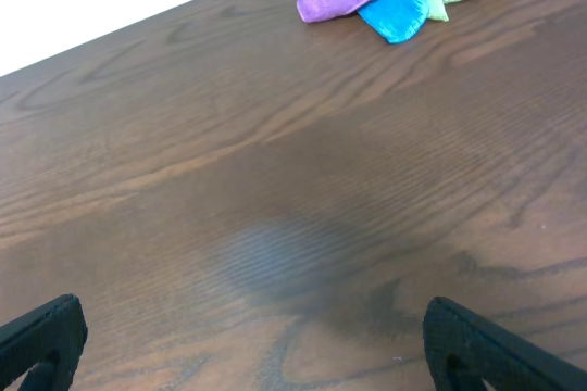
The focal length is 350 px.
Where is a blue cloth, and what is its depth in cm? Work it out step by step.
Pixel: (396, 16)
Opposite edges: (366, 21), (424, 21)
Apparent span = 424 − 366 = 58 px
Real span ≈ 6.7 cm
Distance = focal length × real span ÷ apparent span = 350 × 6.7 ÷ 58 = 40.4 cm
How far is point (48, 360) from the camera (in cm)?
8.2
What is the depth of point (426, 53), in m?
0.403
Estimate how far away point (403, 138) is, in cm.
34.5
